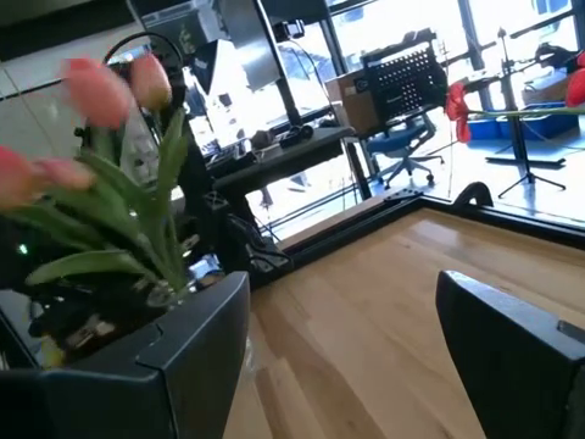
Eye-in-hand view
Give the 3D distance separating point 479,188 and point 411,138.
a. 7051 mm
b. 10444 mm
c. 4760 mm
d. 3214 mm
d
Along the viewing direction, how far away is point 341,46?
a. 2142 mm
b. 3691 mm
b
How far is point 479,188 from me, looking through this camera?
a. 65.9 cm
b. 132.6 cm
a
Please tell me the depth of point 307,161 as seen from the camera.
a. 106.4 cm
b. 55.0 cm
a
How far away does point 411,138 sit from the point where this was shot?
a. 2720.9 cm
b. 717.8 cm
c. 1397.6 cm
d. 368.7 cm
d
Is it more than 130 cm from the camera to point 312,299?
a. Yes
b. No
b
